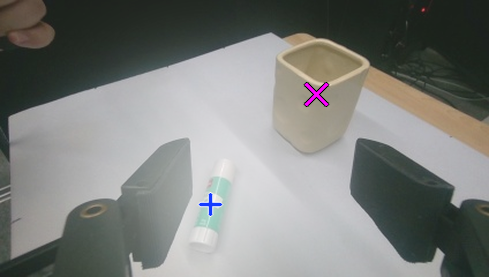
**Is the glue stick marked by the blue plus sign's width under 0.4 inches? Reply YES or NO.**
NO

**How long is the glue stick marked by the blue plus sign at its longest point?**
4 inches

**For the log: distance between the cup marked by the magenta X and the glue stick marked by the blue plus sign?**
6 inches

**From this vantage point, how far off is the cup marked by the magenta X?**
10 inches

